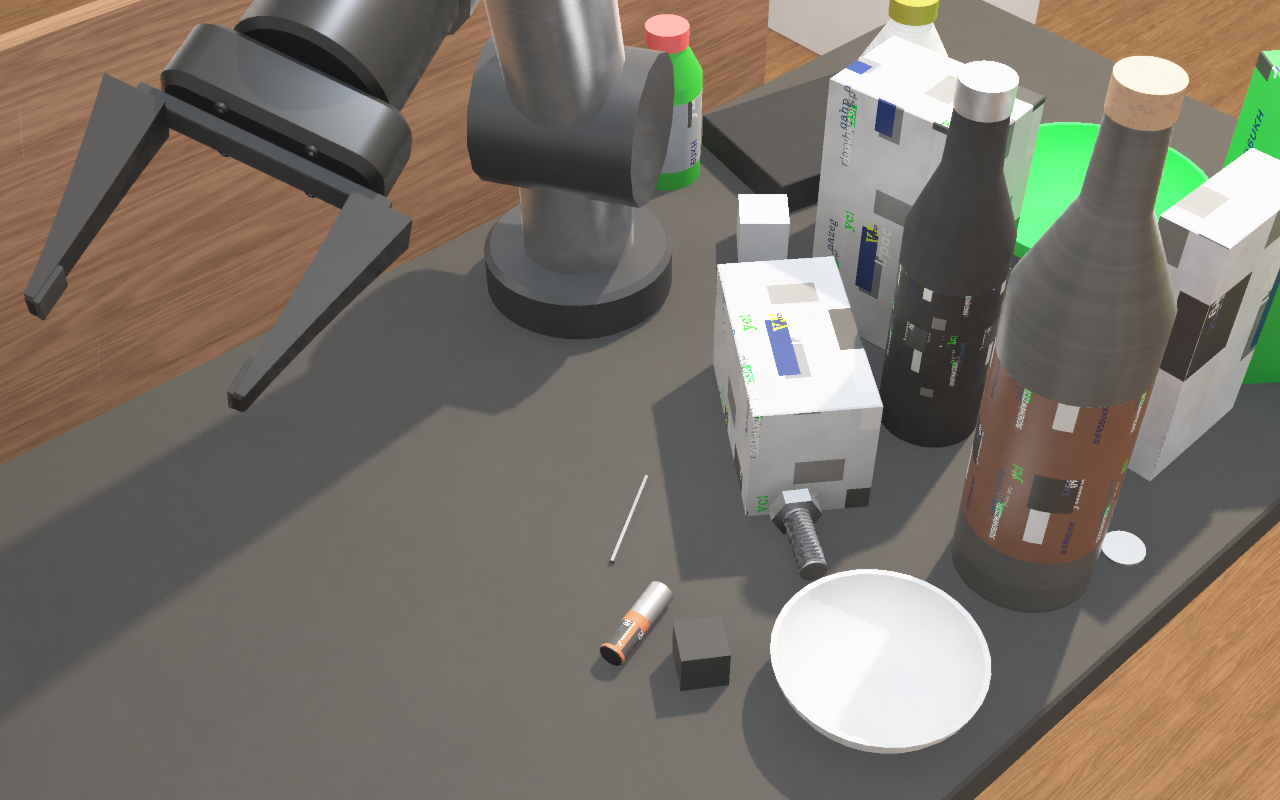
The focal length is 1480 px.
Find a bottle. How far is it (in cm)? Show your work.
Location: (1074, 363)
Opposite edges: (1002, 307), (1162, 358)
Size in pixels = √((1162 − 1002)² + (358 − 307)²) = 168 px
True size ≈ 7.4 cm
Depth = focal length × true size ÷ size in pixels = 1480 × 7.4 ÷ 168 = 65.2 cm
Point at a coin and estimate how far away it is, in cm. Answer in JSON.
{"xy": [1123, 548], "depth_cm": 81.1}
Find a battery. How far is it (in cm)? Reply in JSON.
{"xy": [636, 623], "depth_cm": 76.0}
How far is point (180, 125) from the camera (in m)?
0.52
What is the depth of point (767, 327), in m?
0.83
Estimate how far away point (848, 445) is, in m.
0.80
